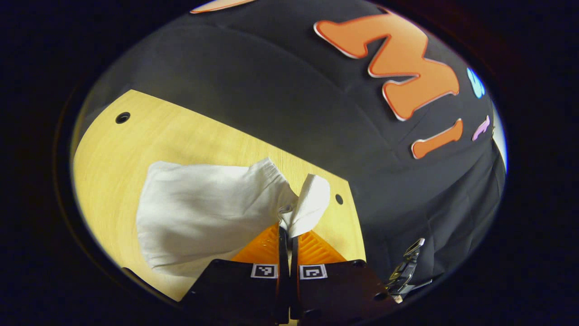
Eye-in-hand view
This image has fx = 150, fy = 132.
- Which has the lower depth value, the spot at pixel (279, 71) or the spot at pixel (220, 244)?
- The spot at pixel (220, 244)
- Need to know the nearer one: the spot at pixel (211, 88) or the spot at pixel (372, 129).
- The spot at pixel (211, 88)
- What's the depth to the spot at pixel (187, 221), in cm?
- About 17.6 cm
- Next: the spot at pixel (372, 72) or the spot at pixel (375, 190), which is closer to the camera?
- The spot at pixel (372, 72)
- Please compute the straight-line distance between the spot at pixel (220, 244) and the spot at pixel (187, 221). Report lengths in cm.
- About 6.9 cm
